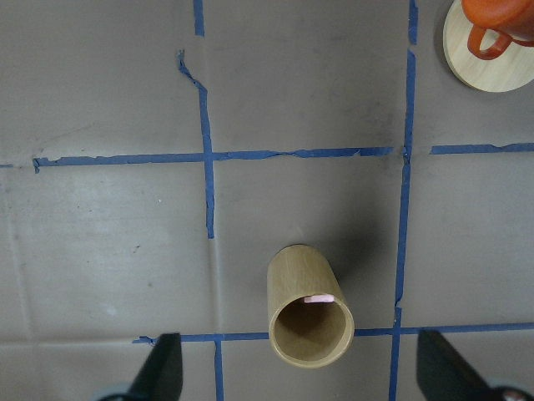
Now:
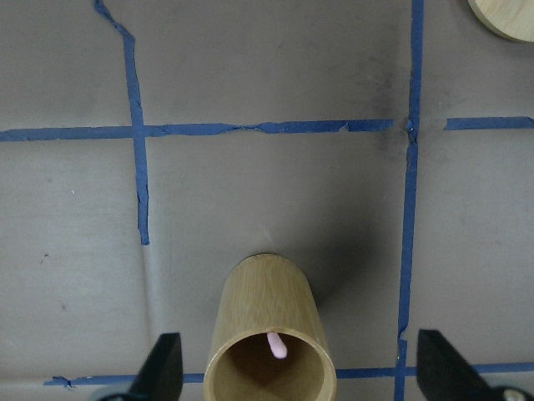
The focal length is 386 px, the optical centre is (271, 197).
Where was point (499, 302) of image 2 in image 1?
[470, 279]
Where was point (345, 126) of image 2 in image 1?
[358, 152]
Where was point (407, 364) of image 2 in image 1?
[401, 326]
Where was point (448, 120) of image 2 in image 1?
[433, 147]
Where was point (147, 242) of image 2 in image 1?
[212, 237]
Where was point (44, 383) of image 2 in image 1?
[133, 341]
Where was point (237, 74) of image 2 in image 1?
[280, 116]
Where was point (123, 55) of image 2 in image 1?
[198, 103]
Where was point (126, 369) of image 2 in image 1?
[194, 330]
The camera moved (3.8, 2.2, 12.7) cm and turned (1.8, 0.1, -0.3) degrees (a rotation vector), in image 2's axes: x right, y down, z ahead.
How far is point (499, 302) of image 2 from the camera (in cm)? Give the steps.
In image 1: (470, 279)
Lens distortion: small
With the camera's turn undone = (470, 279) rotated by (-1.8, -0.1, 0.3) degrees = (470, 293)
Shift in x = 470 − 499 = -29 px
Pixels from centre = 470 − 271 = 199 px
Depth = (focal length × move right − pixels from centre × move ahead) / shift = (386 × 3.8 − 199 × 12.7) / (-29) = (1466.8 − 2527.3) / (-29) = -1060.5 / (-29) = 36.6 cm
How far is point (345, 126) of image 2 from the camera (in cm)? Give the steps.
In image 1: (358, 152)
Lens distortion: small
With the camera's turn undone = (358, 152) rotated by (-1.8, -0.1, 0.3) degrees = (357, 165)
Shift in y = 165 − 126 = 39 px
Pixels from centre = 165 − 197 = -32 px
Depth = (focal length × move down − pixels from centre × move ahead) / shift = (386 × 2.2 − (-32) × 12.7) / 39 = (849.2 − (-406.4)) / 39 = 1255.6 / 39 = 32.2 cm
